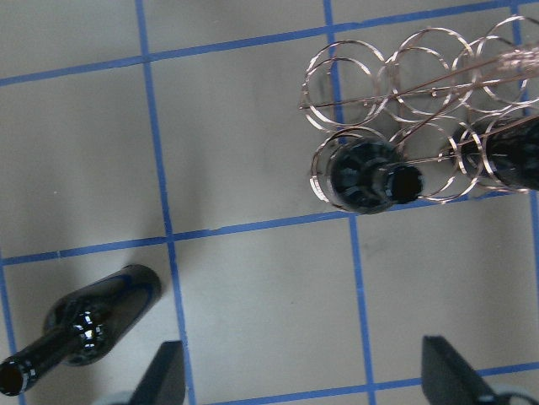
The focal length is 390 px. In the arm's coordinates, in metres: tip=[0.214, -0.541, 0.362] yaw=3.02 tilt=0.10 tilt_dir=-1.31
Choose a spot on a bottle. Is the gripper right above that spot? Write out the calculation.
Bottle: at (87, 321)
Spot straight below the gripper: (292, 246)
Error right in the picture: about -0.192 m
Error up in the picture: about -0.048 m
Picture right, in the arm's axes = (cos(yaw), sin(yaw)) = (cos(3.02), sin(3.02)) = (-0.993, 0.121)
Picture up, in the arm's axes = (-sin(yaw), cos(yaw)) = (-0.121, -0.993)
Move = error right * picture right + error up * picture up = -0.192 * (-0.993, 0.121) + (-0.048) * (-0.121, -0.993) = (0.196, 0.024) m
Goal = tip + move = (0.214, -0.541) + (0.196, 0.024) = (0.410, -0.517) m
Length of the move = sqrt(0.196^2 + 0.024^2) = 0.197 m
Lined up (within 0.02 m)? 0.197 >= 0.02, so no
